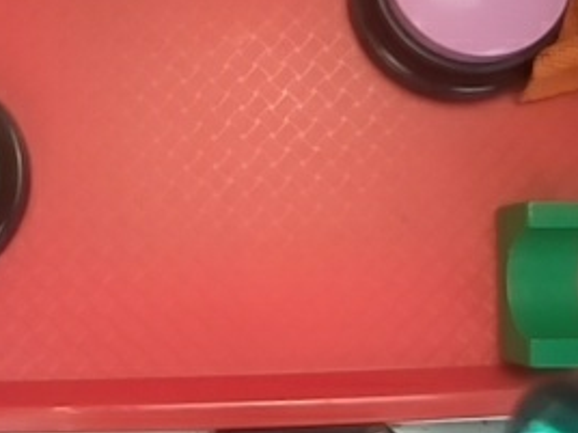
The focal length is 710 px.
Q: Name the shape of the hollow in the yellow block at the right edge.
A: The block is green; its hollow is curved.
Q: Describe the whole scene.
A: A red surface with a woven texture and a raised rim fills most of the view. A round pinkish-purple object with a dark base and a piece of orange material are at the top right, with a green block that has a curved hollow below them. Part of a dark round object shows at the left edge, and a shiny teal object peeks in at the bottom right corner.
Q: How far back from the lens is pixel 205,3? Give it in centimeters. Tell me briefly.
A: It's 29.1 centimeters away.
Q: In three-dimensional space, how far apart are the red tray near 240,188 and pixel 205,3? Give it in centimeters. Tell me briefly.
A: Somewhere around 7.7 centimeters.
Q: How far away from the viewer does pixel 566,332 sit? Give it in centimeters. Tell me briefly.
A: Depth: 27.2 centimeters.
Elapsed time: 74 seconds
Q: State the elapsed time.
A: 74 seconds
